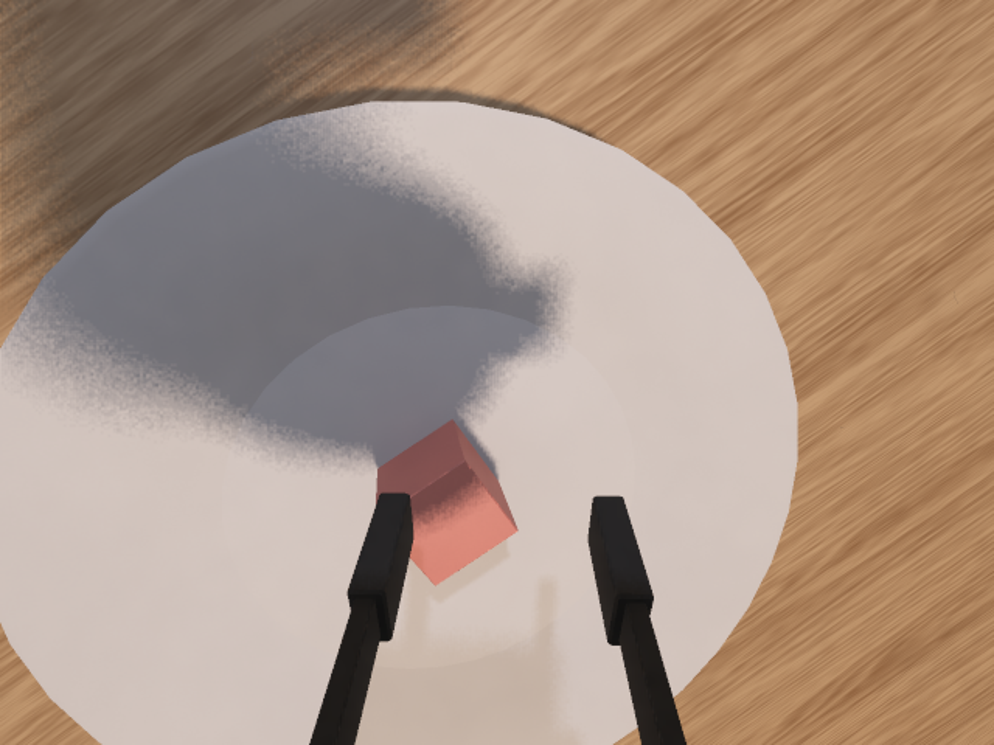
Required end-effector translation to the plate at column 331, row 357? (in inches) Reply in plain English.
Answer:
The three-part move needed to put the fingertips on the plate is 2.1 inches left, 0.3 inches up and 2.4 inches forward.
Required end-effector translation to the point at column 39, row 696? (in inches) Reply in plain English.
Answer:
The three-part move needed to put the fingertips on the point at column 39, row 696 is 6.4 inches left, 4.2 inches down and 0.8 inches forward.
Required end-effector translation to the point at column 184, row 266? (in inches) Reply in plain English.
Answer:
The three-part move needed to put the fingertips on the point at column 184, row 266 is 3.2 inches left, 1.6 inches up and 1.8 inches forward.
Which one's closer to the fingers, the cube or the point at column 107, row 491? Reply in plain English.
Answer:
If you compare the cube and the point at column 107, row 491, the one nearest the gripper jaws is the cube.
